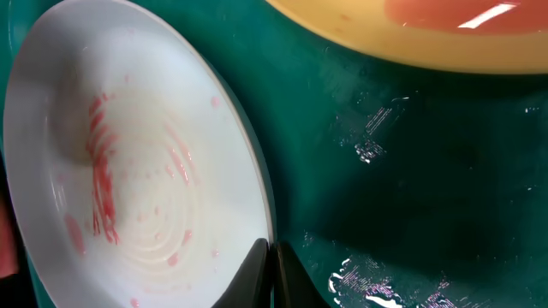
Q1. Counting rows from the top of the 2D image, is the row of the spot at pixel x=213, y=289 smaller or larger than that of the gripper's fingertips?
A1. Larger

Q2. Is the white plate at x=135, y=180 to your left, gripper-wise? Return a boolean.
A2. True

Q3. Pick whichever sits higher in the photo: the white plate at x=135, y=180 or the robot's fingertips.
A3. The white plate at x=135, y=180

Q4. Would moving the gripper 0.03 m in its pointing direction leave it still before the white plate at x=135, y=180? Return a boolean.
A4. True

